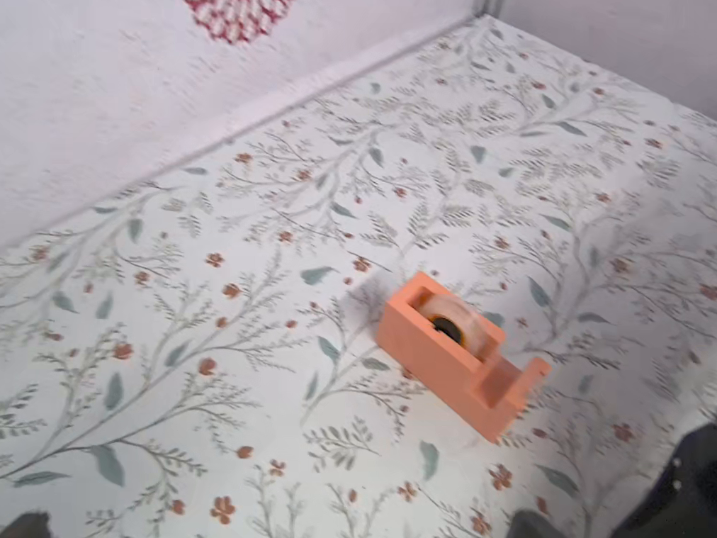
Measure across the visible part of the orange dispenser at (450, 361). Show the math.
Actual span ≈ 6.7 cm
Opposite edges: (430, 389), (483, 317)
Apparent span = sqrt((483 - 430)^2 + (389 - 317)^2) = 89 px
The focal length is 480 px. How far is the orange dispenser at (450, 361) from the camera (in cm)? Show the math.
Distance = focal length * actual span / apparent span = 480 * 6.7 / 89 = 36.1 cm
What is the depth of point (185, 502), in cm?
32.9
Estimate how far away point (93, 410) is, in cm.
36.9
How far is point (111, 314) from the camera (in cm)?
42.0
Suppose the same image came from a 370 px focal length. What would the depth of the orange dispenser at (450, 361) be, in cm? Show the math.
Distance = focal length * actual span / apparent span = 370 * 6.7 / 89 = 27.9 cm
